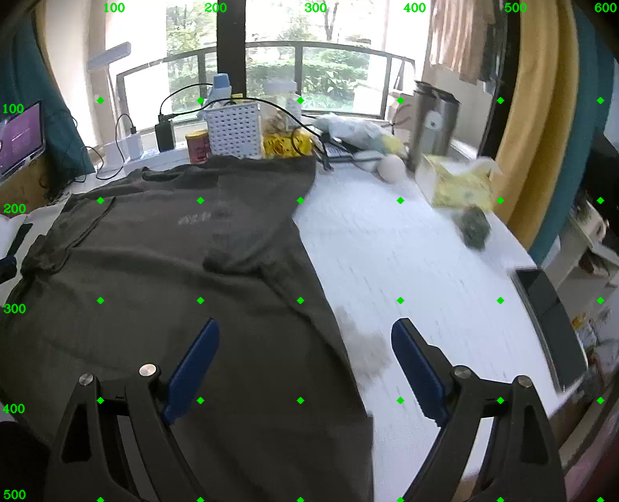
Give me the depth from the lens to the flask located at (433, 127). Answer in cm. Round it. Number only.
32
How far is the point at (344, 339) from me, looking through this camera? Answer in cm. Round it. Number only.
17
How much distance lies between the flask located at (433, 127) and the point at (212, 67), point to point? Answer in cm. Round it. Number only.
186
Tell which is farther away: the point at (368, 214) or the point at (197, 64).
point at (197, 64)
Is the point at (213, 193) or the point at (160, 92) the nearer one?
point at (213, 193)
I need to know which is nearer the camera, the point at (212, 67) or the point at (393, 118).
point at (212, 67)
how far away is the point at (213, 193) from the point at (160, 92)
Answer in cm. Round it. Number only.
194
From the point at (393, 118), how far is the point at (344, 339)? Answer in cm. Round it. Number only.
207
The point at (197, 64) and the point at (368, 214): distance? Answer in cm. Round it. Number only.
197
